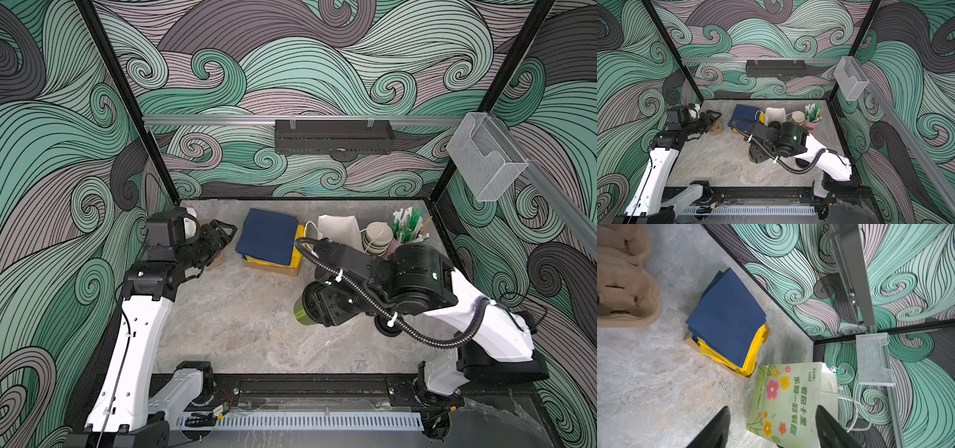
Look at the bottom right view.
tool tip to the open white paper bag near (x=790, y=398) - 0.301 m
